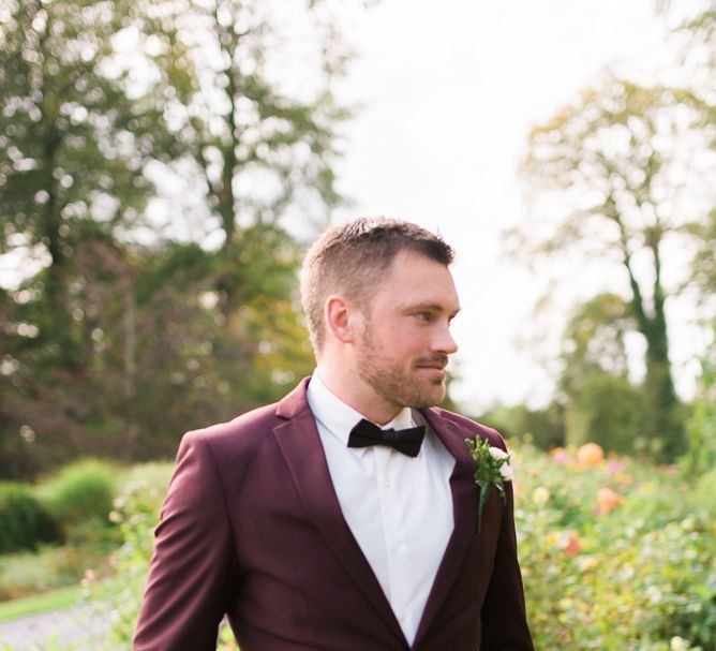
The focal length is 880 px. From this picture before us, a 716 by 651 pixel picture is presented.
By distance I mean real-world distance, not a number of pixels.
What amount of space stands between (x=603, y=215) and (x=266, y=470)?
82.0ft

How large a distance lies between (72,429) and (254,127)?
32.3ft

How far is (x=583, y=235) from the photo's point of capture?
25.6 m

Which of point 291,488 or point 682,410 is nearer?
point 291,488

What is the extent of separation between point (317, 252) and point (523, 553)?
8.27 ft

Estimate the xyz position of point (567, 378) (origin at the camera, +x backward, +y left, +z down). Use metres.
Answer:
(-26.03, -6.20, 1.55)

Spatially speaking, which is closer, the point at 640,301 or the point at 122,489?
the point at 122,489

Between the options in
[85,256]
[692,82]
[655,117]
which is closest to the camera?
[692,82]

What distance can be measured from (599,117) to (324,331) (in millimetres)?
25350

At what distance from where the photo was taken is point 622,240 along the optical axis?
83.4 ft

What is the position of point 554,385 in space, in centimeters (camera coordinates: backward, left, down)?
(-2641, -591, 180)

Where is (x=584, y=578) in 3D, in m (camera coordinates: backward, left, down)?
(-4.66, -1.20, 1.34)

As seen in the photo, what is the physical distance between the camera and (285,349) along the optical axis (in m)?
21.8

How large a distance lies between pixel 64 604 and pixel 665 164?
69.6 ft

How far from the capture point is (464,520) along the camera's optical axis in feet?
6.18

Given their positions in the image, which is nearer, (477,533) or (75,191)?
(477,533)

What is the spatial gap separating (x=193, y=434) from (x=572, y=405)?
2308cm

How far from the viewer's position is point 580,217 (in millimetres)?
25547

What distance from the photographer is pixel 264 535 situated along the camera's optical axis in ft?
5.66

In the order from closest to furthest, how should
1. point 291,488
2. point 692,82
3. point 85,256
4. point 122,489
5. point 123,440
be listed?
point 291,488, point 692,82, point 122,489, point 123,440, point 85,256

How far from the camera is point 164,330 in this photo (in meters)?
17.7

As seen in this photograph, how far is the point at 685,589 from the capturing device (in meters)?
4.69

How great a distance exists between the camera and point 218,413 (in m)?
17.3
